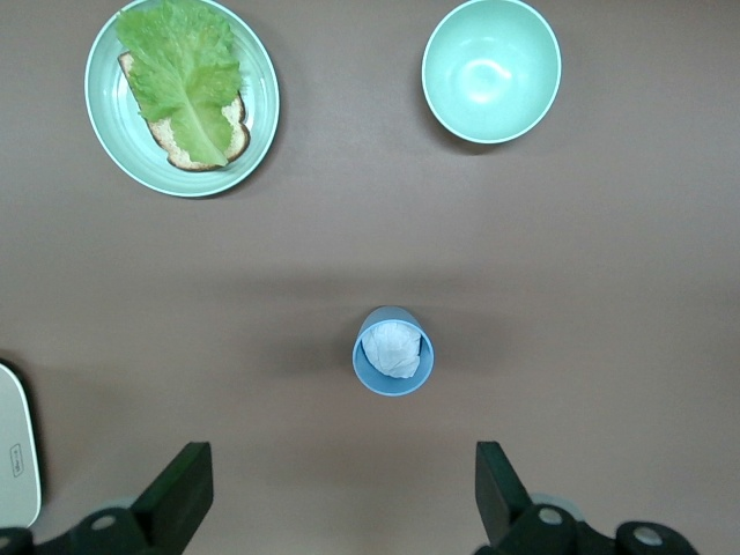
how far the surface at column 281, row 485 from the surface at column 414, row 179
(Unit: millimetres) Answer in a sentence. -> Measured point to point, the surface at column 281, row 485 and the surface at column 414, row 179 are 419 mm apart.
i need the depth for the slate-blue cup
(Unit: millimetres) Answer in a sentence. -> Measured from the camera, the slate-blue cup is 475 mm away.
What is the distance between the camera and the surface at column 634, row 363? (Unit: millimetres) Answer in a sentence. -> The picture puts the surface at column 634, row 363 at a depth of 550 mm.
